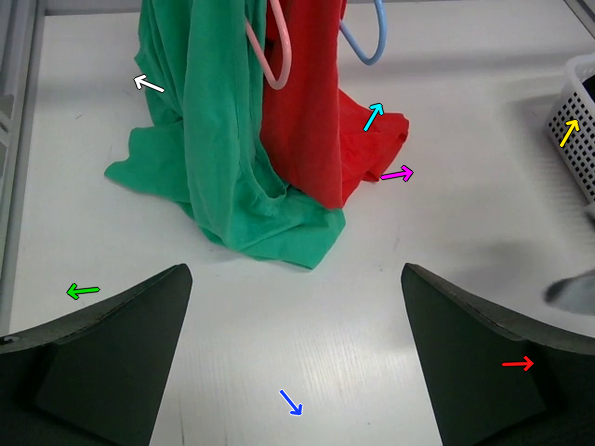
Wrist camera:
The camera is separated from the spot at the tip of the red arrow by 2.6 in.
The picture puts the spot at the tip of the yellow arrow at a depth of 20.1 in.
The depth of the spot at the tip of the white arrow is 21.4 in.
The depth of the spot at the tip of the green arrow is 16.1 in.
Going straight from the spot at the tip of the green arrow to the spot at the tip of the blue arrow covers 11.4 in.
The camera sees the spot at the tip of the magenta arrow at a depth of 20.6 in.
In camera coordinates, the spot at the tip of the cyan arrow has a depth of 22.5 in.
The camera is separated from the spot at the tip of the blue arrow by 15.1 in.
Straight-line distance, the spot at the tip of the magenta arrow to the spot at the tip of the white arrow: 16.9 in.
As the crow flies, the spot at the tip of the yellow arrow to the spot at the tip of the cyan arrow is 10.8 in.
